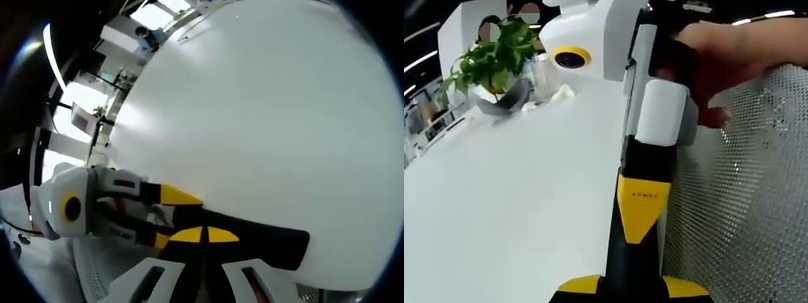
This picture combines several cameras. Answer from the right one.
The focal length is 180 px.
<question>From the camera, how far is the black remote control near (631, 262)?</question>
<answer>Its depth is about 3.5 inches.</answer>
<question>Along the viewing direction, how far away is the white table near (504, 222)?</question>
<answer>Roughly 6.6 inches.</answer>
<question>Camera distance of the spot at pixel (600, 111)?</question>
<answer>Approximately 14.9 inches.</answer>
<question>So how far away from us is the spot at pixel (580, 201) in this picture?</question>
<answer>The depth is 7.0 inches.</answer>
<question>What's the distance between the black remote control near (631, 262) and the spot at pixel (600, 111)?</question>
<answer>My estimate is 12.8 inches.</answer>
